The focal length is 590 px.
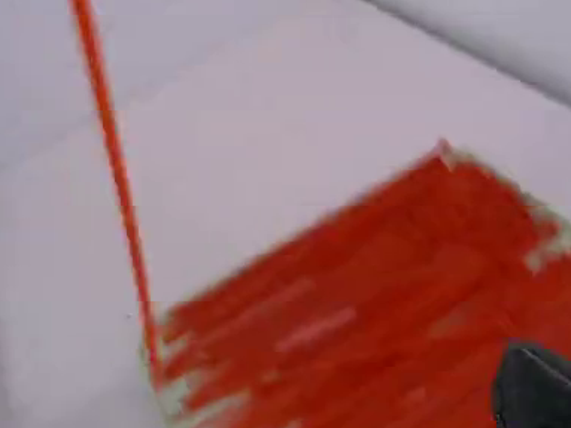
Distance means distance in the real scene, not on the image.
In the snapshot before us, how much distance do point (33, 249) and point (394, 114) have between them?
1.493ft

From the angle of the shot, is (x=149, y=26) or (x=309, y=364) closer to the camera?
(x=309, y=364)

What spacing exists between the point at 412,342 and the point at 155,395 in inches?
8.80

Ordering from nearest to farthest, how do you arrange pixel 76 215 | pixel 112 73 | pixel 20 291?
pixel 20 291 → pixel 76 215 → pixel 112 73

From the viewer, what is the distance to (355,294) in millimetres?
532

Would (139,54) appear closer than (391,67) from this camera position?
No

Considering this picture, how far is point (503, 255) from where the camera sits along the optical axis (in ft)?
1.711

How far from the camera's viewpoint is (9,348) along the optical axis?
0.590 metres

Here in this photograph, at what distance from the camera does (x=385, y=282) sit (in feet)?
1.745

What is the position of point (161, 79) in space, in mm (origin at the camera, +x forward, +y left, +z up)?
(858, 187, 203)

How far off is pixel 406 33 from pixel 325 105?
0.162 meters

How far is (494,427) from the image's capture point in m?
0.434

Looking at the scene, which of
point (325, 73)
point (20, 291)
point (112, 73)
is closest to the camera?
point (20, 291)

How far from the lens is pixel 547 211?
543 mm

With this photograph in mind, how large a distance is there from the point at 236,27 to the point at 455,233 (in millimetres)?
493

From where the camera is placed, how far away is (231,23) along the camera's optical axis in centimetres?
86.0

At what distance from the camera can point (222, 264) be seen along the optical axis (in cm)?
59.7

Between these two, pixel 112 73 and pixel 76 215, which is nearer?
pixel 76 215

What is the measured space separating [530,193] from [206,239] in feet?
1.038

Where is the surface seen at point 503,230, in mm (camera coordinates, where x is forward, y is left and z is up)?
(537, -187, -13)

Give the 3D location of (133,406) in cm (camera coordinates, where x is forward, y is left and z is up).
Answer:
(51.6, 13.4, -16.9)

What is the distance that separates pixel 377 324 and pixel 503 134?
252mm

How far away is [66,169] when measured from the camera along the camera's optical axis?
0.772 meters
